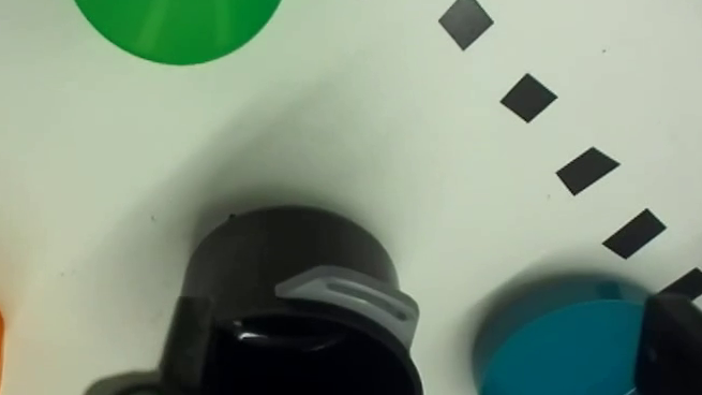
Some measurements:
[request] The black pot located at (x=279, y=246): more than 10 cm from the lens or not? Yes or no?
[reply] Yes
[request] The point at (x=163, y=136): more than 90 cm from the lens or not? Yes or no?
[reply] No
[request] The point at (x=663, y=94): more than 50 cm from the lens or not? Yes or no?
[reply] No
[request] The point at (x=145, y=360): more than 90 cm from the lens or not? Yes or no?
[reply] No
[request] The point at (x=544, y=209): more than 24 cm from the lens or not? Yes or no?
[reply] Yes
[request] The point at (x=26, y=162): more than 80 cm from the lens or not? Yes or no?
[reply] No
